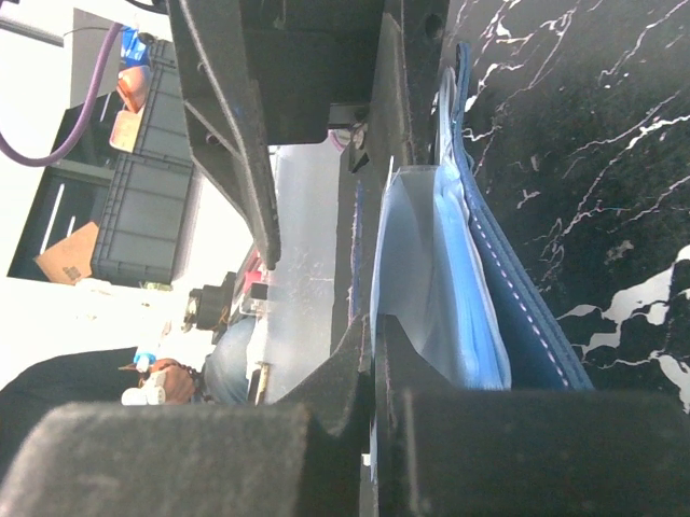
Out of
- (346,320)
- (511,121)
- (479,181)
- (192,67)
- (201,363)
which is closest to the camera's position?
(192,67)

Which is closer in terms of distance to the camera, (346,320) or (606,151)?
(606,151)

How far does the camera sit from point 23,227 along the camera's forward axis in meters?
2.465

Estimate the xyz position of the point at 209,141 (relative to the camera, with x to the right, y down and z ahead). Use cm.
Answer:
(-5.5, -4.8, 19.8)

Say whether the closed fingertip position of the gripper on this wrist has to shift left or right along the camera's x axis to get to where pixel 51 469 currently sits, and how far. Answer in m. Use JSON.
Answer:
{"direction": "left", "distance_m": 0.024}

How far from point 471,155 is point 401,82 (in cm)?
13.6

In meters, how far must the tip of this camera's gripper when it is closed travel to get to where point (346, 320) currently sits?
0.290

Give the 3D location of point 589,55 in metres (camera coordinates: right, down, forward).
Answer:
(0.111, -0.093, 0.204)

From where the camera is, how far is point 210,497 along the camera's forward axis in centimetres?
3.0

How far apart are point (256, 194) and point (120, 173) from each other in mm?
2504

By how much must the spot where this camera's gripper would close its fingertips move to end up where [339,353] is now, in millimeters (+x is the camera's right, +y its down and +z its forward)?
(-6, 3, -43)

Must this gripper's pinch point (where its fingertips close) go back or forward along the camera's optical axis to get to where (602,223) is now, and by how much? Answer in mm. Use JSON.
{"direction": "forward", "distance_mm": 32}

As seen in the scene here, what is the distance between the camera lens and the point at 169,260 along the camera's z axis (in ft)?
7.514

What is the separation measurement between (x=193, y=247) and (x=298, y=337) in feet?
6.148

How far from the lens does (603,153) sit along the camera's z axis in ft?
0.612

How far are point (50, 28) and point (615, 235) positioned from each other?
11.047 feet

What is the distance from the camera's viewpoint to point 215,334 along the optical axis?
1155mm

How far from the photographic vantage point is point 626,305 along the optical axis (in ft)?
0.537

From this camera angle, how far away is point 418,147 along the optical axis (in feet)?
0.533

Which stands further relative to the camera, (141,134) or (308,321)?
(141,134)

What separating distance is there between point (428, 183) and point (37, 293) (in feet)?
8.045

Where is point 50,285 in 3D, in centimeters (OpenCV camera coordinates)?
(-131.1, 12.4, 218.2)

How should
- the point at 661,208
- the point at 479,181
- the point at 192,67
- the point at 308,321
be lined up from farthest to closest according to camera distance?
the point at 308,321, the point at 479,181, the point at 192,67, the point at 661,208

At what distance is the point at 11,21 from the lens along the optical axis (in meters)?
2.721

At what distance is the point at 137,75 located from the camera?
260.3 centimetres

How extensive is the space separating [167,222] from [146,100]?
717 mm

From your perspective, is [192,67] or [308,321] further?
[308,321]
